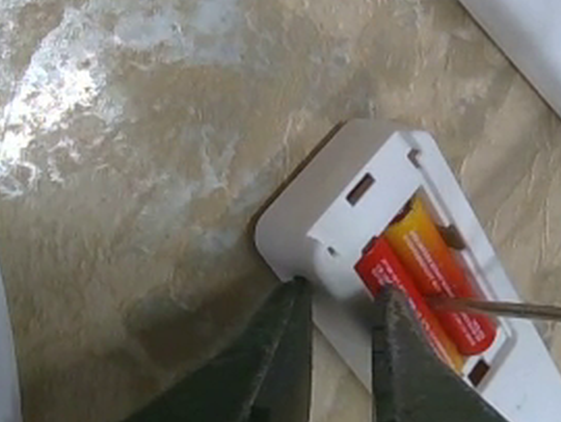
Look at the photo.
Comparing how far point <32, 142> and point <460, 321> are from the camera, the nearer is point <32, 142>.
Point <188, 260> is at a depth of 14.8 centimeters.
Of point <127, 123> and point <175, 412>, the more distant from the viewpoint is point <127, 123>.
